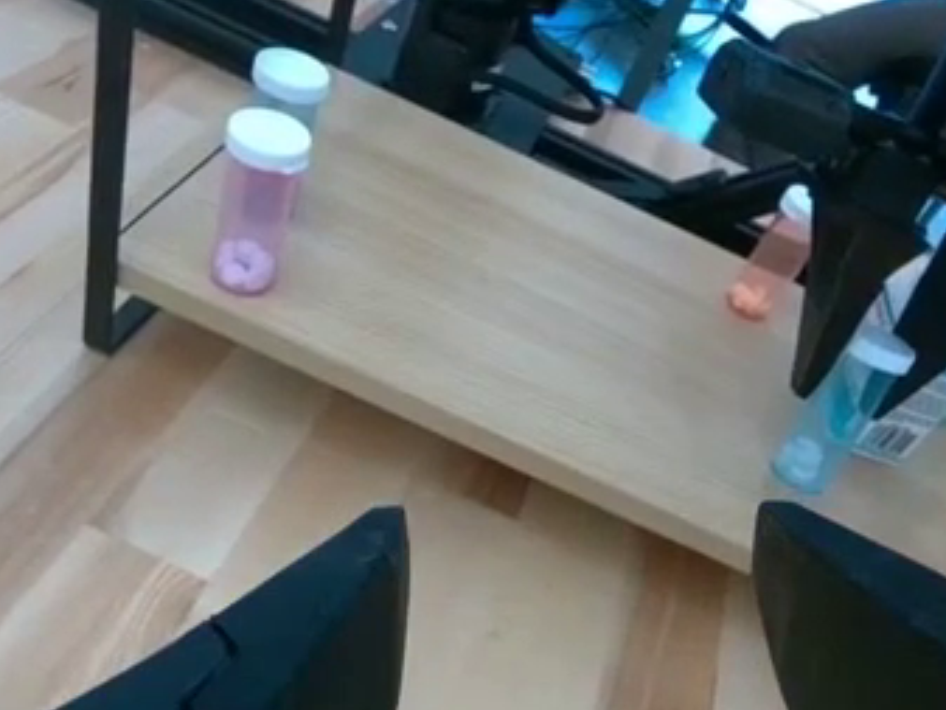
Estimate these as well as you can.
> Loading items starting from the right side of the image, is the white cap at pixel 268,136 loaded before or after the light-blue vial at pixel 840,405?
after
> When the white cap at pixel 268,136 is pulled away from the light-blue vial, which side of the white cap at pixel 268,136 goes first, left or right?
left
